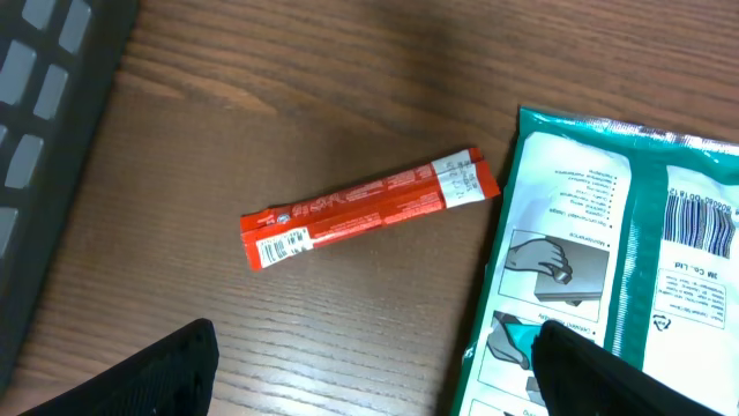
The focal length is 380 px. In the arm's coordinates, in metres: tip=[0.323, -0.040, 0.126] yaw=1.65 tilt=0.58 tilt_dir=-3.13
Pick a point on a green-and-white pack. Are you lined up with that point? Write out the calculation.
Green-and-white pack: pixel (614, 258)
Going straight down, the gripper lands at: (358, 290)
Gap right in the picture ≈ 0.135 m
Gap up in the picture ≈ 0.022 m
Picture right, in the arm's axes = (cos(yaw), sin(yaw)) = (cos(1.65), sin(1.65)) = (-0.079, 0.997)
Picture up, in the arm's axes = (-sin(yaw), cos(yaw)) = (-0.997, -0.079)
Move = gap right * picture right + gap up * picture up = 0.135 * (-0.079, 0.997) + 0.022 * (-0.997, -0.079) = (-0.033, 0.133) m
New position = tip + move = (0.323, -0.040) + (-0.033, 0.133) = (0.290, 0.093) m
Length of the move = sqrt((-0.033)^2 + 0.133^2) = 0.137 m
Lined up (within 0.02 m)? 0.137 >= 0.02, so no
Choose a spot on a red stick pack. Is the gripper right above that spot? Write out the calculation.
Red stick pack: pixel (285, 230)
Going straight down, the gripper lands at: (358, 290)
Gap right in the picture ≈ -0.045 m
Gap up in the picture ≈ 0.036 m
Picture right, in the arm's axes = (cos(yaw), sin(yaw)) = (cos(1.65), sin(1.65)) = (-0.079, 0.997)
Picture up, in the arm's axes = (-sin(yaw), cos(yaw)) = (-0.997, -0.079)
Move = gap right * picture right + gap up * picture up = -0.045 * (-0.079, 0.997) + 0.036 * (-0.997, -0.079) = (-0.032, -0.048) m
New position = tip + move = (0.323, -0.040) + (-0.032, -0.048) = (0.291, -0.088) m
Length of the move = sqrt((-0.032)^2 + (-0.048)^2) = 0.058 m
Lined up (within 0.02 m)? 0.058 >= 0.02, so no
